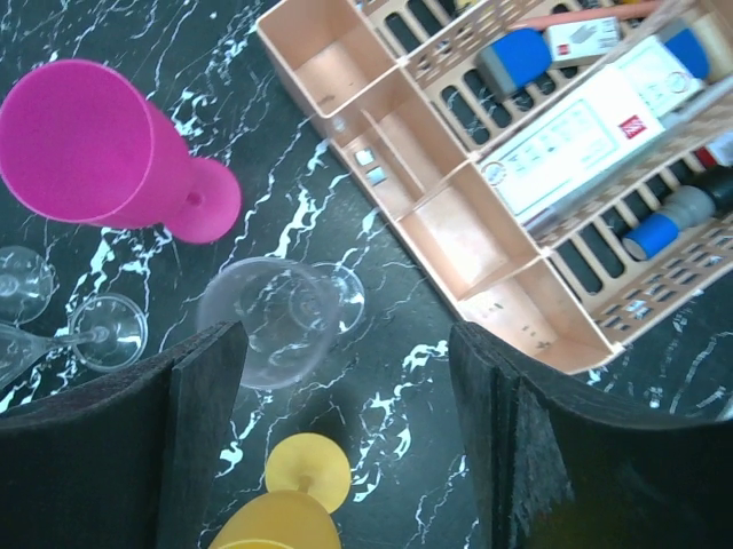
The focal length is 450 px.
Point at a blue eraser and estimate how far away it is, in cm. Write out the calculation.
Position in the image: (512, 62)
Edge pixels: (484, 79), (544, 41)
Span in the image = √((544 - 484)² + (79 - 41)²) = 71 px
Physical span ≈ 5.5 cm
Distance = focal length × physical span / span in the image = 450 × 5.5 / 71 = 34.9 cm
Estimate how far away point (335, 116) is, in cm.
30.5
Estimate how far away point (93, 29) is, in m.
0.394
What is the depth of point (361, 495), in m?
0.388
